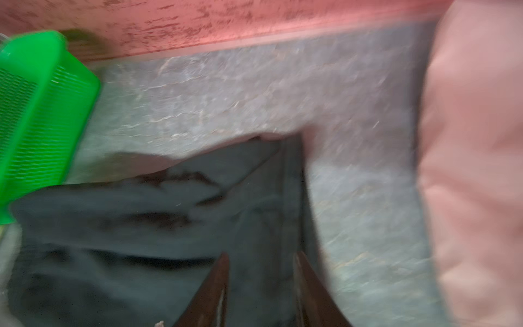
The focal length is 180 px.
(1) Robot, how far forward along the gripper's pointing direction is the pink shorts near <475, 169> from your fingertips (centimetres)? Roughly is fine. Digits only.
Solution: 9
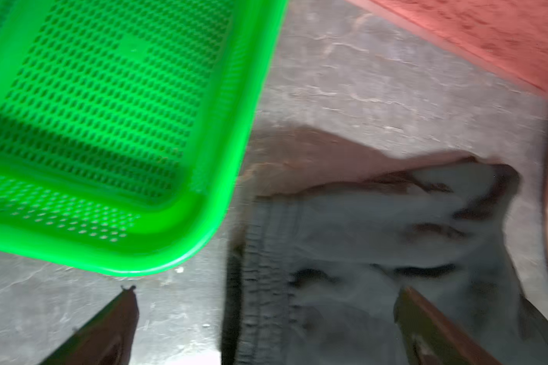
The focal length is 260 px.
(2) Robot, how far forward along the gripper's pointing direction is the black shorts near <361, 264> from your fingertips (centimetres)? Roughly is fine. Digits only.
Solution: 16
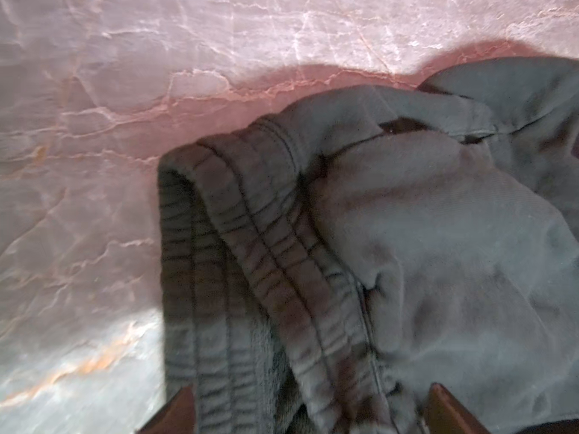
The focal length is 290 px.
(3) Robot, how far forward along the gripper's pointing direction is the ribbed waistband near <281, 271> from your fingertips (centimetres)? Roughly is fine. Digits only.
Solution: 5
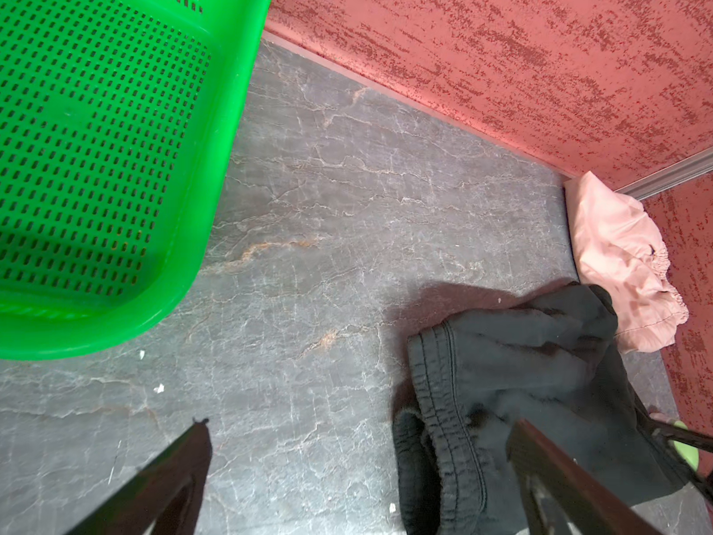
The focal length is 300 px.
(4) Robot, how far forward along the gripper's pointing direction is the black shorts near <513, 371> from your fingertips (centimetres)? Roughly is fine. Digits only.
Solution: 19
